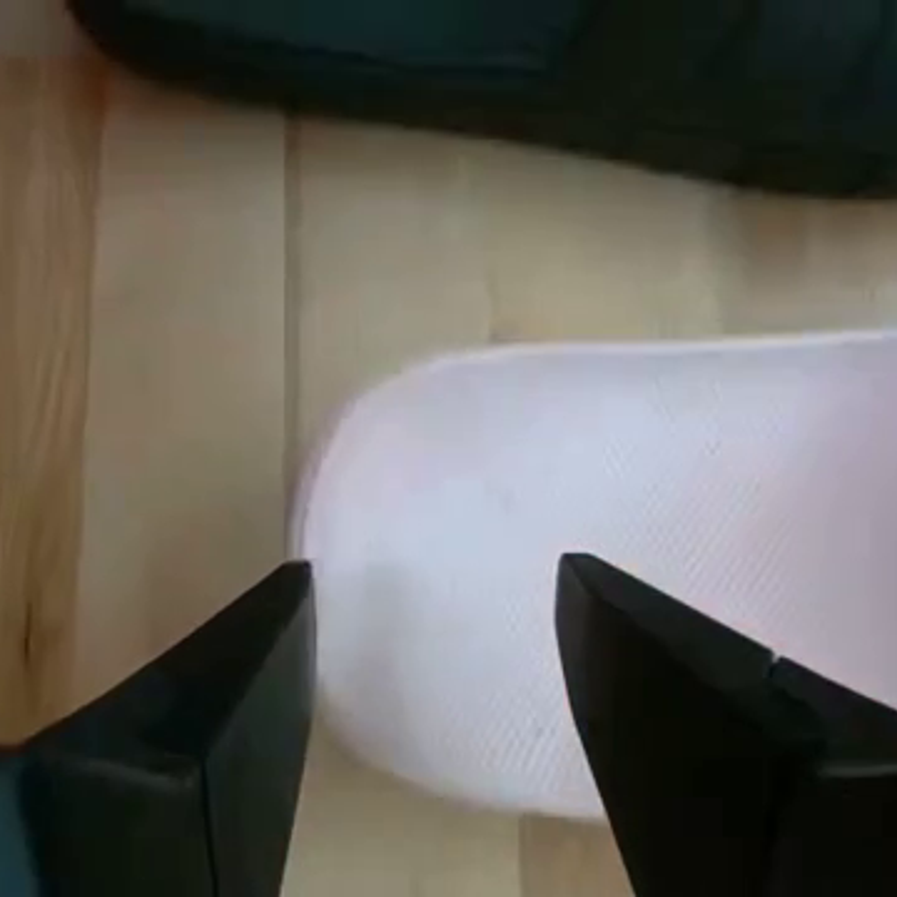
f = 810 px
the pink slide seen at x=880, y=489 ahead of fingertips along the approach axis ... 4 cm.
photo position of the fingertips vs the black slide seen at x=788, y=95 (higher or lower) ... Lower.
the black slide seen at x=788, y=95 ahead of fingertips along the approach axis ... 6 cm.
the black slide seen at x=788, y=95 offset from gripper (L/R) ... 6 cm right.
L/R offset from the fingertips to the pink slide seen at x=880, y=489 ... 9 cm right.
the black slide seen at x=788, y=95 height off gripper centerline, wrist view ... 7 cm up.
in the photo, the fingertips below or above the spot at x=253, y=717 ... Above.
